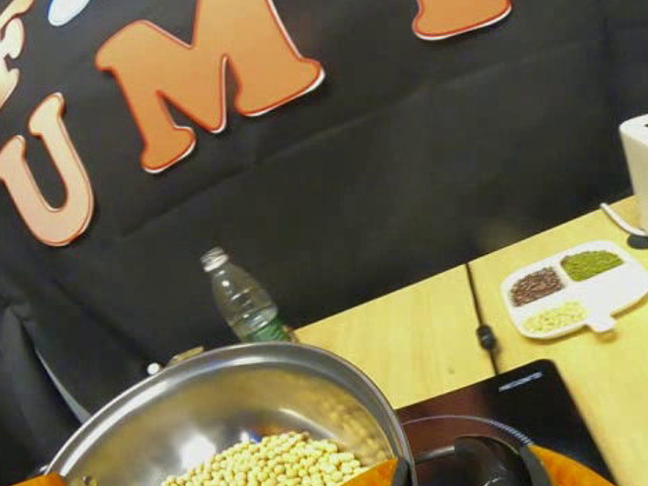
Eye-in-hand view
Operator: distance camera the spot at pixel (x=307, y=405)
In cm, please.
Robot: The camera is 23.8 cm from the spot at pixel (x=307, y=405).
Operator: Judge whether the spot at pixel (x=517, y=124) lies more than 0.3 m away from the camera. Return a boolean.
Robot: true
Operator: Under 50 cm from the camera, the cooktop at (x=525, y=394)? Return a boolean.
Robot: true
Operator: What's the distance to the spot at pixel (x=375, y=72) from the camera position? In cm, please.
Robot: The camera is 62.4 cm from the spot at pixel (x=375, y=72).
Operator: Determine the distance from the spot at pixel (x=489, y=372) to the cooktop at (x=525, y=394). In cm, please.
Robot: 11.6 cm or so.
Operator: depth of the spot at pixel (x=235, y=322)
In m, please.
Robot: It's 0.528 m away.
